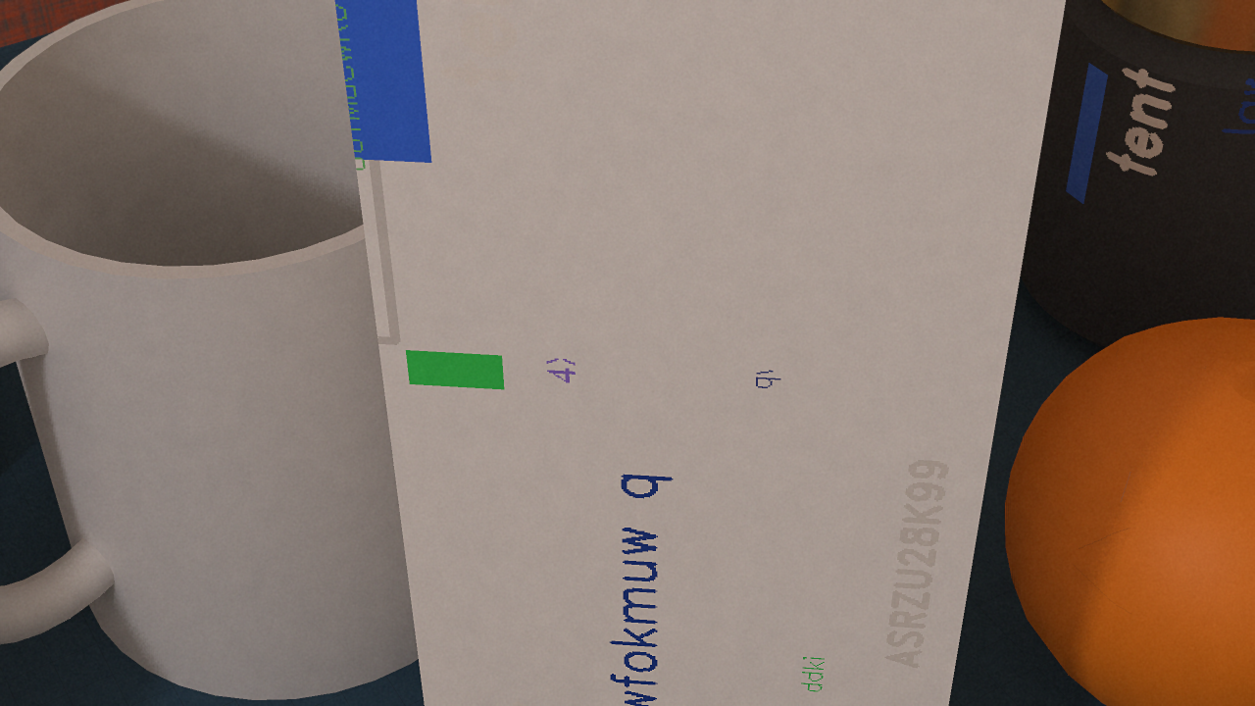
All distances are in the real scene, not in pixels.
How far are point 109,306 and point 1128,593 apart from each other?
16.6 cm

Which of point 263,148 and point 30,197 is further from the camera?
point 263,148

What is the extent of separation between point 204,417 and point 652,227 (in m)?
0.114

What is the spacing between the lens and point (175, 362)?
295 millimetres

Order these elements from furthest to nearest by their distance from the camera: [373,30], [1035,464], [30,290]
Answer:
[1035,464] → [30,290] → [373,30]

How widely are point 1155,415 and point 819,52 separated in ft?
0.447

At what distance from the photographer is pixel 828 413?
23.2cm

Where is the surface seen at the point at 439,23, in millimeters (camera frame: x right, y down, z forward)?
(-20, -35, 200)

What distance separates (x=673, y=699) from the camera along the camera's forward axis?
0.272 meters

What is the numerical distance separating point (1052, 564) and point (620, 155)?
0.142 metres

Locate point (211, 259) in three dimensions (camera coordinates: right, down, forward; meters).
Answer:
(-0.083, -0.019, 0.381)

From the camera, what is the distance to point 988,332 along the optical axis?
0.222 metres

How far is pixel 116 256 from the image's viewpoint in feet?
1.198

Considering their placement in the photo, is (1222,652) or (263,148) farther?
(263,148)

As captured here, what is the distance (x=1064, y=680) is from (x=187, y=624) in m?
0.159

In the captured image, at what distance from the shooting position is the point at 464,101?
0.678 ft

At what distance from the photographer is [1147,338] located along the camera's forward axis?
32.8 cm

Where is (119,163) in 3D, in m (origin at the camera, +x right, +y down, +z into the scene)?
(-0.095, -0.035, 0.356)

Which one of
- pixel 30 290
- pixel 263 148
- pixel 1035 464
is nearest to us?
pixel 30 290

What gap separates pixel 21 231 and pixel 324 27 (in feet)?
0.258

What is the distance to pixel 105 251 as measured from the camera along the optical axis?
0.362 m

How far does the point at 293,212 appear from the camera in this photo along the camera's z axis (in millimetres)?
378

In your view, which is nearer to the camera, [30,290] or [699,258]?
[699,258]
